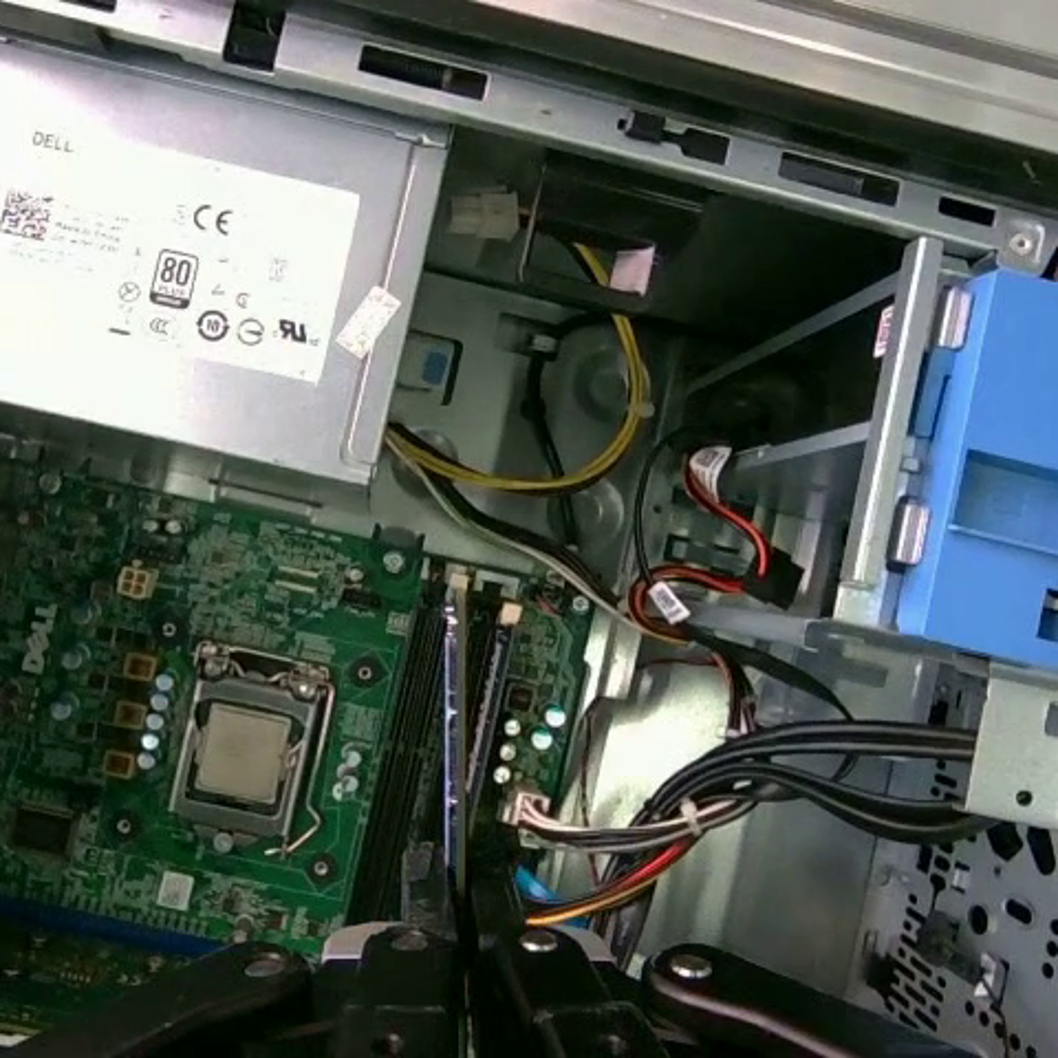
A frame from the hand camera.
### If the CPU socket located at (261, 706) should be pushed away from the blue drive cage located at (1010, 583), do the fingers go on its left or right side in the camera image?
Right.

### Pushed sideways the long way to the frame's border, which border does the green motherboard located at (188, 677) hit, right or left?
Right.

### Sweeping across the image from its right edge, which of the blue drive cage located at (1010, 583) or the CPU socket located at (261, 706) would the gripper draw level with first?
The blue drive cage.

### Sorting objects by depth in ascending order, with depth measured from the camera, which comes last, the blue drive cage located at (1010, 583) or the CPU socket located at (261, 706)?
The CPU socket.

